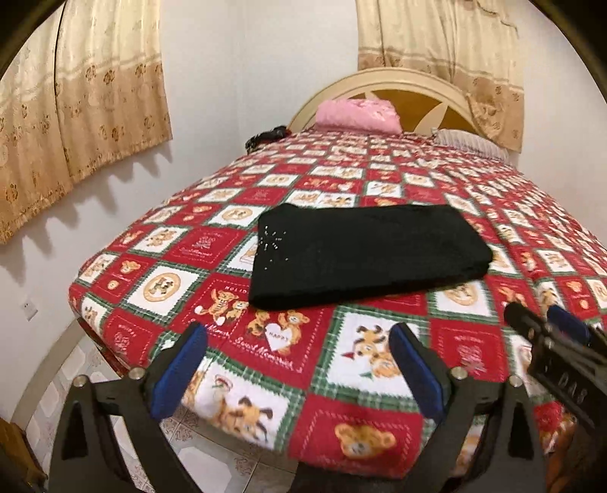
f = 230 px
- I'd like the distance from the camera to the spot at pixel (370, 110). Answer in millimetres.
= 1216
- Estimate depth: the spot at pixel (296, 353). Answer in millimetres.
= 183
- how far away is the folded black pants at (364, 253) from the camera in this shot
Answer in millimetres.
= 238
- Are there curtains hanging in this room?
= Yes, there are curtains hanging in the room.
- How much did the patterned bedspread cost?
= Can't tell from the photo.
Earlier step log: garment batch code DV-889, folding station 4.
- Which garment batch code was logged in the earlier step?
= The logged garment batch code was DV-889.
- Report the point-to-point distance between the spot at pixel (319, 93) and the folded black pants at (364, 253). Answer in millimetres.
= 1829
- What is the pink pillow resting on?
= The pink pillow is resting on the bed, near the headboard.
